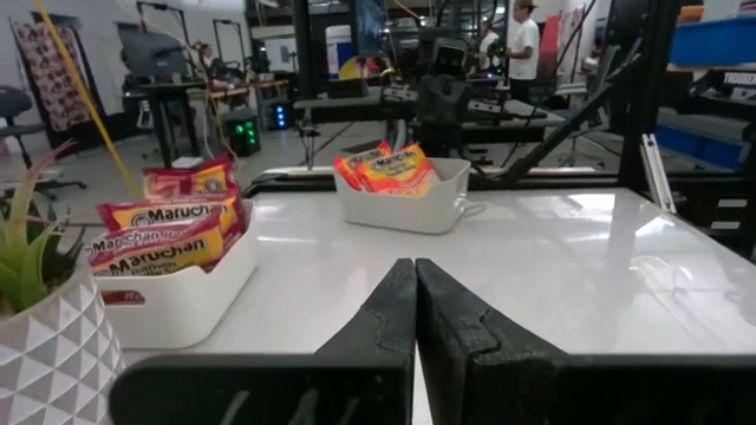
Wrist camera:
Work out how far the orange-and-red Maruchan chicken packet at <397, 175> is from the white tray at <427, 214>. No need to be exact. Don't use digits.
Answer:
Eight centimetres
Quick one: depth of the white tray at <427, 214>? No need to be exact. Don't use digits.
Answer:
Fifty-five centimetres
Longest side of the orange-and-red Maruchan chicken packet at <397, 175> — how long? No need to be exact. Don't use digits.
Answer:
Eleven centimetres
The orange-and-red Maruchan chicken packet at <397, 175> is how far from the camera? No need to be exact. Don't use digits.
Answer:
Fifty-nine centimetres
